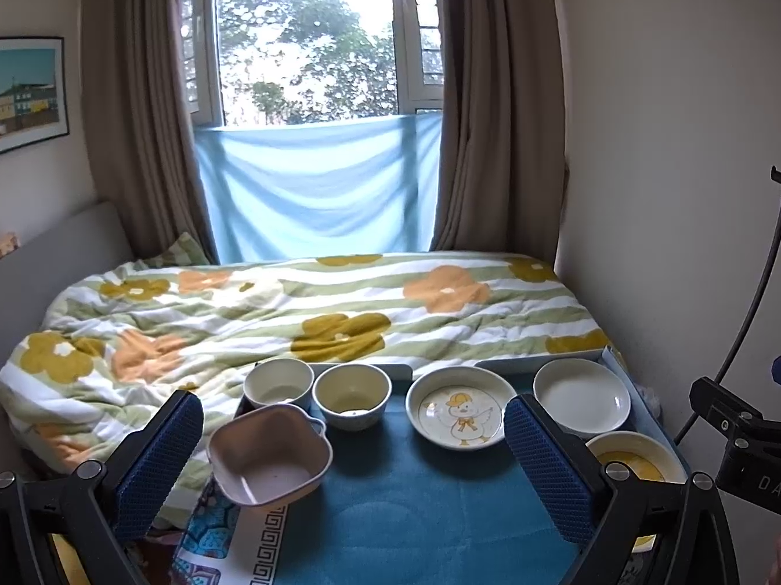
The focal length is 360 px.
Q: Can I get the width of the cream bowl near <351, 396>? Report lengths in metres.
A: Maybe 0.113 metres.
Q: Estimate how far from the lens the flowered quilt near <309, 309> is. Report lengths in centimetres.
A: 116.8 centimetres, roughly.
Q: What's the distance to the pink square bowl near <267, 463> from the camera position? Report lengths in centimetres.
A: Depth: 45.1 centimetres.
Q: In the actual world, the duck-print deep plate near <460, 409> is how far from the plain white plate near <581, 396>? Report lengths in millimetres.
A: Just about 218 millimetres.
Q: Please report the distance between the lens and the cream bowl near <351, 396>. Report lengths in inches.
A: 21.4 inches.
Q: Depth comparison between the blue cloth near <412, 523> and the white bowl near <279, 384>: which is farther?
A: Looks like the white bowl.
